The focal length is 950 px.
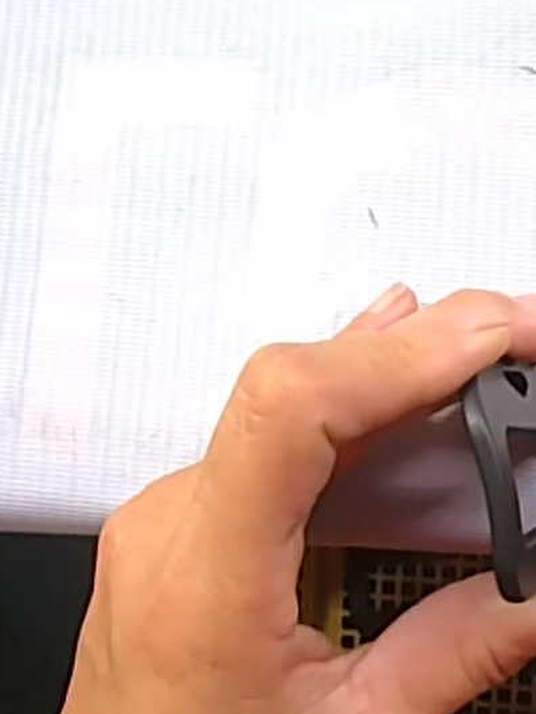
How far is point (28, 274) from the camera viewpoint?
225mm

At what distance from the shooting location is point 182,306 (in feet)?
0.72

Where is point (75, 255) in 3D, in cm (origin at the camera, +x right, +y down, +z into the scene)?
(-4.5, -2.4, 22.3)

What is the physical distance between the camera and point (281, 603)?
0.15m

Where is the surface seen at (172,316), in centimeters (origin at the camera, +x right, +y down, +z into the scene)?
(-2.2, -1.0, 21.9)

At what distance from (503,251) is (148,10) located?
3.97 inches

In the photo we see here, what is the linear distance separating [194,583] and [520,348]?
72 mm

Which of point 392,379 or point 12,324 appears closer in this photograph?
point 392,379

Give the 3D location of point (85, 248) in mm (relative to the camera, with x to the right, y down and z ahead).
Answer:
(-42, -25, 222)

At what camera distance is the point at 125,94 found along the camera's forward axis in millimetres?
222

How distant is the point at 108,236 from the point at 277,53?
2.28 inches

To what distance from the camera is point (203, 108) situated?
21.8cm

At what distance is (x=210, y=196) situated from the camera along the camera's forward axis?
218 mm

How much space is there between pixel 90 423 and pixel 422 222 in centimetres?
8.8

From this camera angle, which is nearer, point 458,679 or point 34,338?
point 458,679

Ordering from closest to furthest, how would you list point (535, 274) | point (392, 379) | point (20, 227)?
point (392, 379) → point (535, 274) → point (20, 227)

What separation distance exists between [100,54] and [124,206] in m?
0.04

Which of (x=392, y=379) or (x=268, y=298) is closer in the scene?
(x=392, y=379)

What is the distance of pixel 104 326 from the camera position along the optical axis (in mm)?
220

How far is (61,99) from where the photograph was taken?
22.6 cm

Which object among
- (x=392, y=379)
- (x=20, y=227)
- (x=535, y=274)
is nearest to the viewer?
(x=392, y=379)

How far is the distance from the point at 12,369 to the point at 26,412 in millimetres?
11

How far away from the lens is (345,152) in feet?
0.70
